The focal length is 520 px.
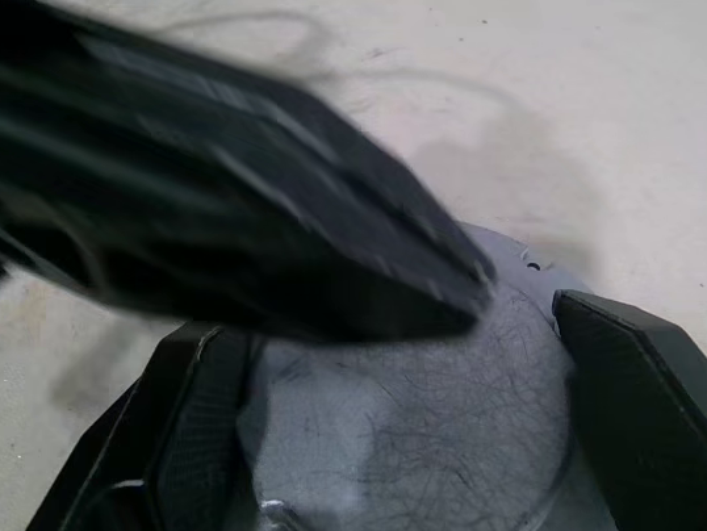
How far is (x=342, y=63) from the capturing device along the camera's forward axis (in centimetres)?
20.7

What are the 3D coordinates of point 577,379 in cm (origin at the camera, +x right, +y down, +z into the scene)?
(3.9, 2.0, 9.0)

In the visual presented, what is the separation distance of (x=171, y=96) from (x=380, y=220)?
1.20 inches

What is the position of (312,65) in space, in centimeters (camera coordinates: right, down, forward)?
(-1.7, -8.0, 20.9)

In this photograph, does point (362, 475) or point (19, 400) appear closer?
point (362, 475)

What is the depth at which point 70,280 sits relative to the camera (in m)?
0.068

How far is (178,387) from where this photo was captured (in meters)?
0.069

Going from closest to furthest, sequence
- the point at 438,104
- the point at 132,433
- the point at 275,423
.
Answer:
1. the point at 132,433
2. the point at 275,423
3. the point at 438,104

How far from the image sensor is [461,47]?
0.684 ft

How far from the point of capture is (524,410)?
0.289 ft

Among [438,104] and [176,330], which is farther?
[438,104]

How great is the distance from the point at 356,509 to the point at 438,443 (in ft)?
0.055

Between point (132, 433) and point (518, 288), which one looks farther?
point (518, 288)

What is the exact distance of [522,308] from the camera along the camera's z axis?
0.327ft

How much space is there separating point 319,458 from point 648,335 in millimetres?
53

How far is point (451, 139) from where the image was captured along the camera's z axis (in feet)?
0.574

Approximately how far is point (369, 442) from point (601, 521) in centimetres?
3.8

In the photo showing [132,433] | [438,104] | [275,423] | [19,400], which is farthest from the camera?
[438,104]

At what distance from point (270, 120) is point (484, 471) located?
6.2 cm

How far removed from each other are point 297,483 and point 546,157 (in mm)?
131

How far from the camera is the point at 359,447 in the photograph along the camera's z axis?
85 mm

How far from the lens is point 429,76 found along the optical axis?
0.649 feet

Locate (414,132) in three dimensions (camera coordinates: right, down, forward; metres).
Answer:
(0.021, -0.046, 0.178)
